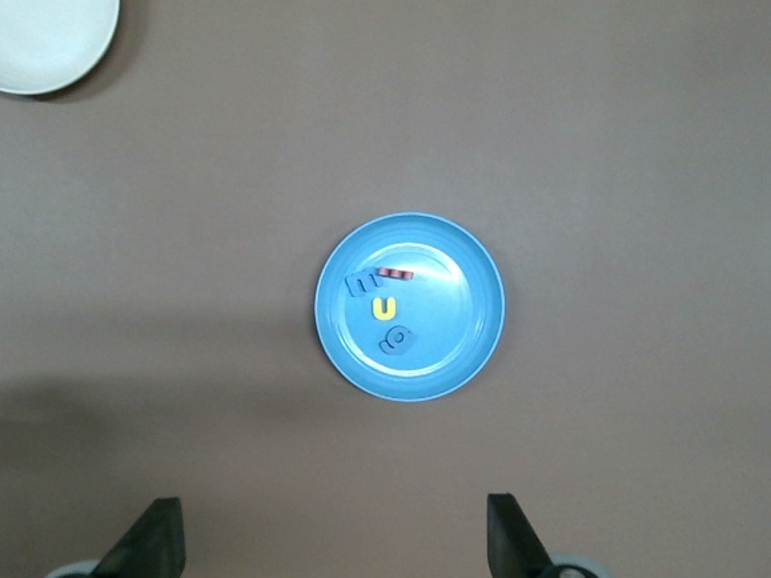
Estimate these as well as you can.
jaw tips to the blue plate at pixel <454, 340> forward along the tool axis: 39 centimetres
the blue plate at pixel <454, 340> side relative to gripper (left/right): right
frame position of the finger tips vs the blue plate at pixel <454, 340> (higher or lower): lower
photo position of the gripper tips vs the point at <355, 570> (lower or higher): higher
